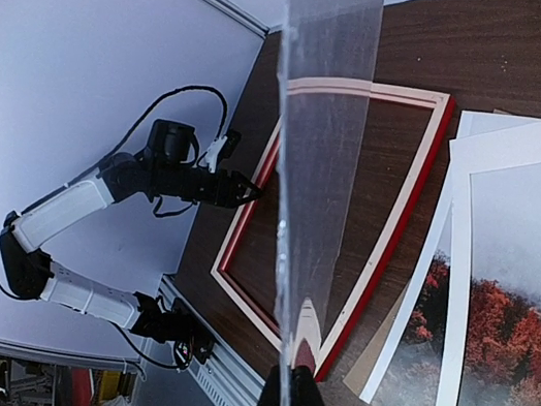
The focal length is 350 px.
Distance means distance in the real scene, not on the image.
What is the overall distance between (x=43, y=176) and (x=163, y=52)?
412 mm

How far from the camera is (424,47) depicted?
47.2 centimetres

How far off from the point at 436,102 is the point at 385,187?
137 millimetres

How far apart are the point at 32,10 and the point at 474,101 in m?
0.88

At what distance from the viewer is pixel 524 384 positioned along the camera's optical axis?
0.840ft

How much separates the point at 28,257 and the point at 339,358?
50.2 cm

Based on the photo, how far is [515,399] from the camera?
10.14 inches

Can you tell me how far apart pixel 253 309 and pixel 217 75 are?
0.60 m

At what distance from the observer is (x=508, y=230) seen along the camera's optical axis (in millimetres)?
320

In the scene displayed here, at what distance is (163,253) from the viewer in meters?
0.89

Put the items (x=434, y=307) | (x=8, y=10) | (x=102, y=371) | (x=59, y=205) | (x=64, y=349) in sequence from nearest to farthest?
(x=434, y=307) < (x=59, y=205) < (x=8, y=10) < (x=64, y=349) < (x=102, y=371)

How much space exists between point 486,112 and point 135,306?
2.203ft

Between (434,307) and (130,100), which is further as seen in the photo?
(130,100)

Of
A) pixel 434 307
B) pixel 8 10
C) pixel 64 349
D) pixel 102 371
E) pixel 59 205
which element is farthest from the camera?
pixel 102 371

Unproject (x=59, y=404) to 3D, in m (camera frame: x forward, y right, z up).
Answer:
(0.845, -0.673, -0.637)

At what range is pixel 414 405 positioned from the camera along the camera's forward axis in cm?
34.0

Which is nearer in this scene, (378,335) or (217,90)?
(378,335)

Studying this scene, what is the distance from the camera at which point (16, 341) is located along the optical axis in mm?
690

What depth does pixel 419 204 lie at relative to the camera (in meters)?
0.42

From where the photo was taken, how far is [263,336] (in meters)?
0.57

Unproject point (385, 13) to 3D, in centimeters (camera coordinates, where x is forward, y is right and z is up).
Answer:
(55.4, 20.9, 34.6)

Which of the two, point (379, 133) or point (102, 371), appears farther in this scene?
point (102, 371)

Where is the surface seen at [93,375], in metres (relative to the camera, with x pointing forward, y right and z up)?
(0.836, -0.511, -0.494)
